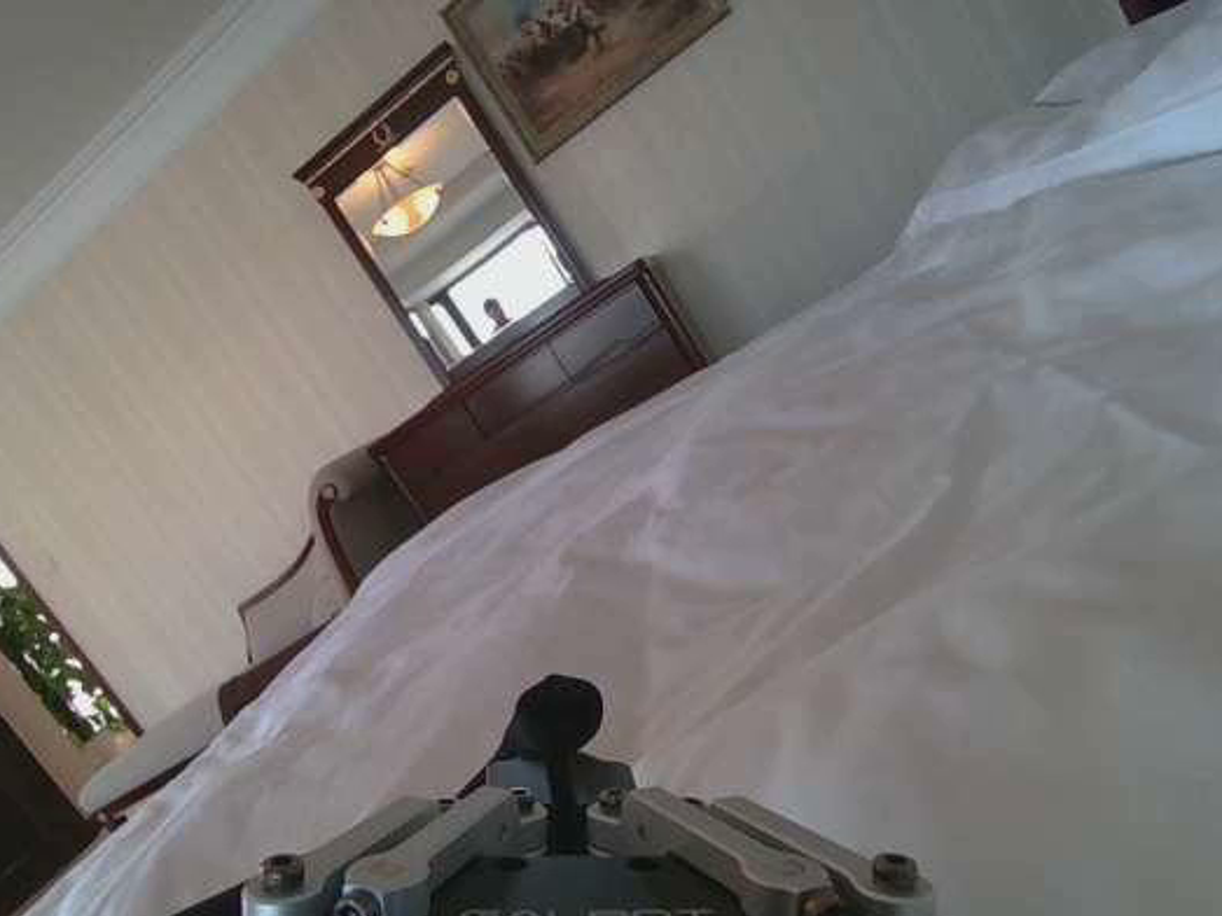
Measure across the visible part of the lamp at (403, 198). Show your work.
Physical size ≈ 23.2 cm
Edges: (379, 198), (440, 198)
Apparent size = 440 - 379 = 61 px
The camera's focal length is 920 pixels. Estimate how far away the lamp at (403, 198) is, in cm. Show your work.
Distance = focal length * physical size / apparent size = 920 * 23.2 / 61 = 349.9 cm
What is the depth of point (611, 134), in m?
3.21
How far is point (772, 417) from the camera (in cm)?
70.9
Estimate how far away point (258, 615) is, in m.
4.07
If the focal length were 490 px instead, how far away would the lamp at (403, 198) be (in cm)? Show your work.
Distance = focal length * physical size / apparent size = 490 * 23.2 / 61 = 186.4 cm
